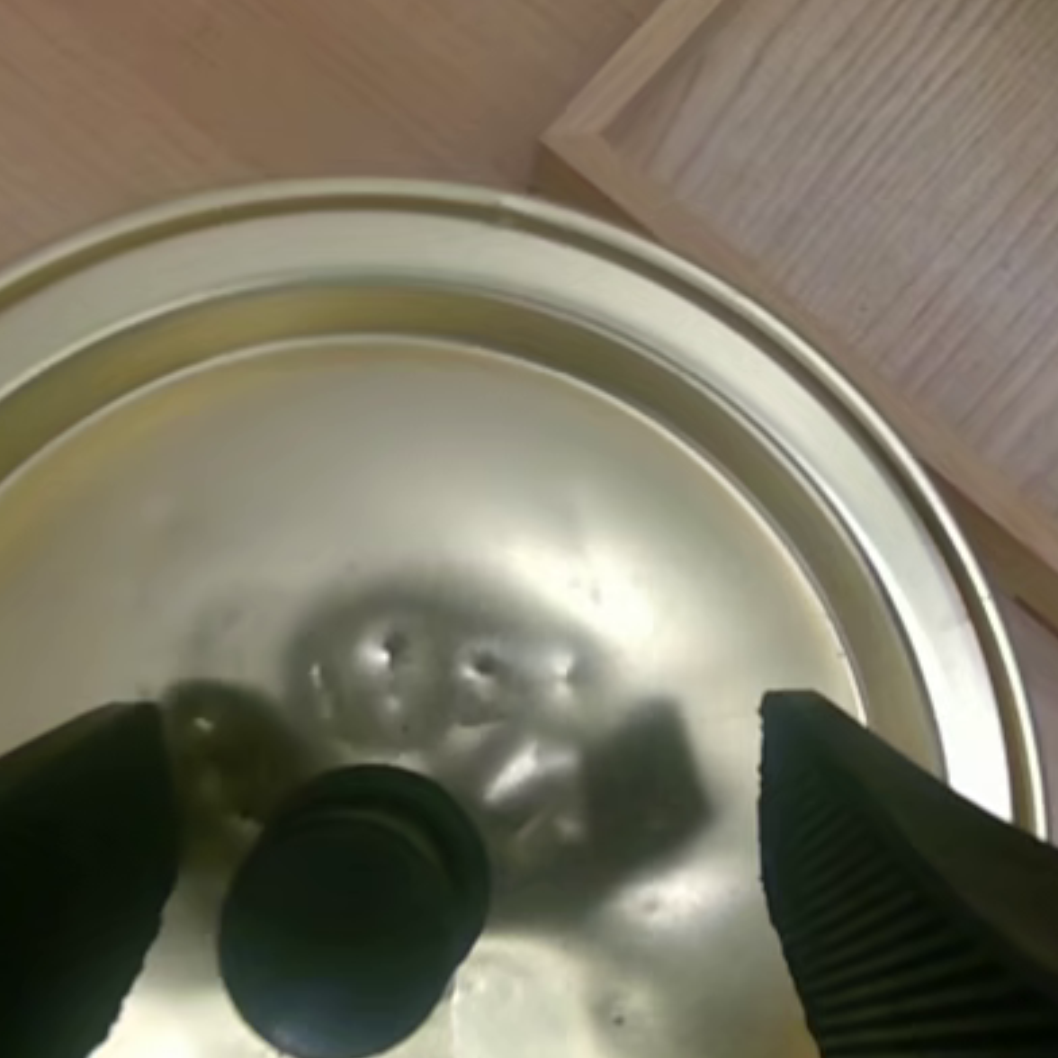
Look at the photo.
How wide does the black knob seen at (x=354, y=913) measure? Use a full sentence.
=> A gripper closing on the black knob seen at (x=354, y=913) needs an opening of about 2.3 centimetres.
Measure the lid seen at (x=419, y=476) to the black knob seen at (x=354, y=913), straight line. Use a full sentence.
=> The distance separating the lid seen at (x=419, y=476) and the black knob seen at (x=354, y=913) is roughly 5.5 centimetres.
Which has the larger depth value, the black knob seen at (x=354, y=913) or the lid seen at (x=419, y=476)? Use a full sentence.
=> Of the two, the black knob seen at (x=354, y=913) and the lid seen at (x=419, y=476), the farther is the lid.
